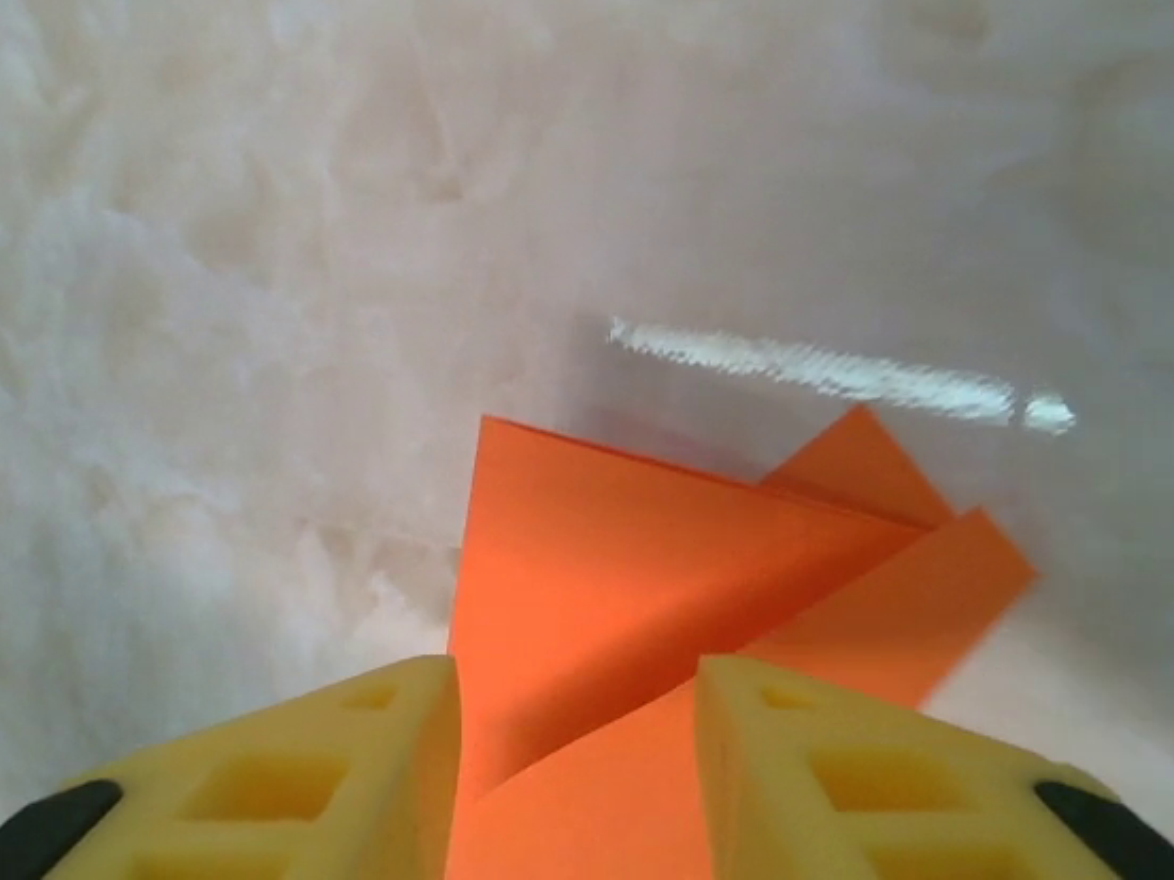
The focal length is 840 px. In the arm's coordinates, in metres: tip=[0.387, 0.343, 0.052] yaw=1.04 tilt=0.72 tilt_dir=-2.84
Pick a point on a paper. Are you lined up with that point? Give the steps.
Paper: pixel (613, 566)
Spot straight below the gripper: (714, 617)
Error right in the picture: about -0.017 m
Error up in the picture: about 0.006 m
Picture right, in the arm's axes = (cos(yaw), sin(yaw)) = (cos(1.04), sin(1.04)) = (0.506, 0.862)
Picture up, in the arm's axes = (-sin(yaw), cos(yaw)) = (-0.862, 0.506)
Move = error right * picture right + error up * picture up = -0.017 * (0.506, 0.862) + 0.006 * (-0.862, 0.506) = (-0.014, -0.012) m
Goal = tip + move = (0.387, 0.343) + (-0.014, -0.012) = (0.373, 0.331) m
Distance to move = sqrt((-0.014)^2 + (-0.012)^2) = 0.018 m
Lined up (within 0.02 m)? 0.018 < 0.02, so yes
